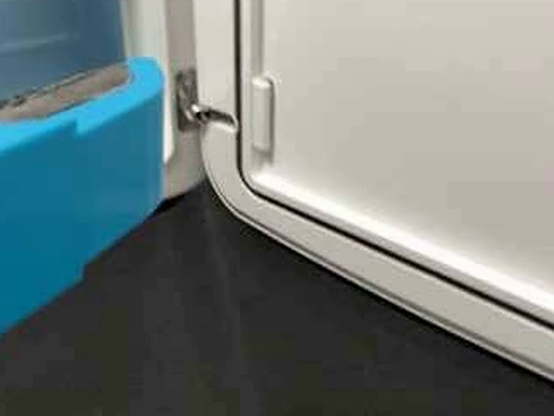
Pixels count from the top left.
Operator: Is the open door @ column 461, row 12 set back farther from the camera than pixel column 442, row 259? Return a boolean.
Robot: false
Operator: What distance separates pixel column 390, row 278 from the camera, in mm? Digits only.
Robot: 328
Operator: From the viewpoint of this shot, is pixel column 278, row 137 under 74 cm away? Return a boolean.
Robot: true
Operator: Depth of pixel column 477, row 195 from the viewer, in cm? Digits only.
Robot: 29.0
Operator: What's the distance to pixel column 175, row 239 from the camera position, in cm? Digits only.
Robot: 37.9
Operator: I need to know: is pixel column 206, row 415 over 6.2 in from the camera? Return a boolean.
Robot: true
